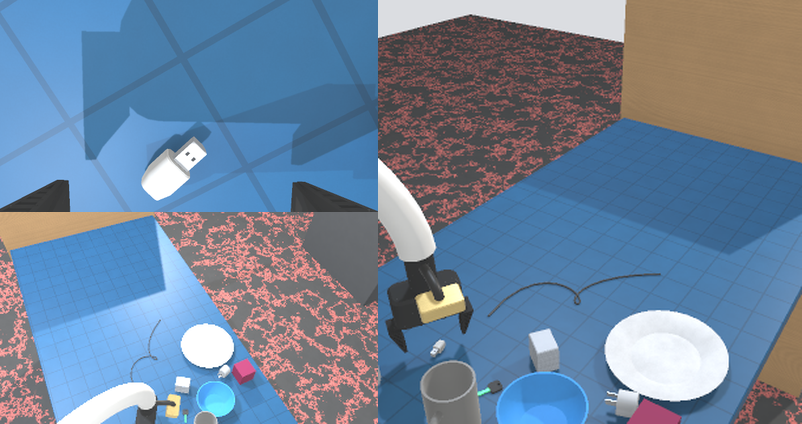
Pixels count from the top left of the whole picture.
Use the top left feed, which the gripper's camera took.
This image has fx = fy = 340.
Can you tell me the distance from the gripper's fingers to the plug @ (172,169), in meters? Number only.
0.011
